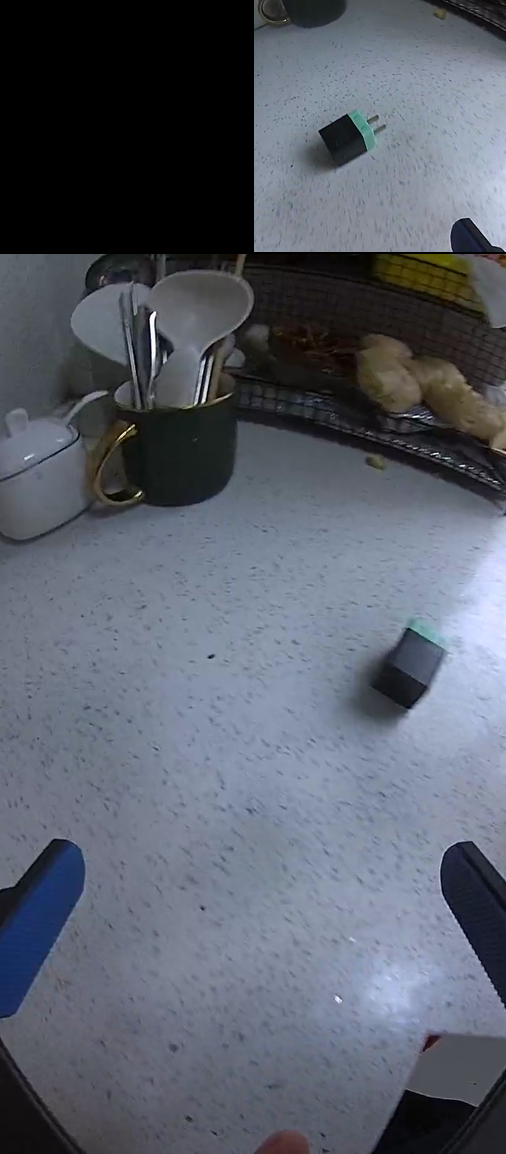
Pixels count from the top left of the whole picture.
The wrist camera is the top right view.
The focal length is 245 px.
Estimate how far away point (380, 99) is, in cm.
23.6
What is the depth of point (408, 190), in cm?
19.1
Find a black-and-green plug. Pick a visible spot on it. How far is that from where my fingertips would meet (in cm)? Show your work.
Where the fingertips would meet: at (352, 216), depth ≈ 12.9 cm
Black-and-green plug: at (349, 137), depth ≈ 18.6 cm
Ahead = object depth - fingertip depth = 18.6 - 12.9 = 5.7 cm
Right of the fingertips ≈ -0.2 cm
Down from the fingertips ≈ -4.5 cm
Straight-line distance = sqrt(ahead^2 + right^2 + down^2) = sqrt(5.7^2 + (-0.2)^2 + (-4.5)^2) = 7.3 cm
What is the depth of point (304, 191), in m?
0.21
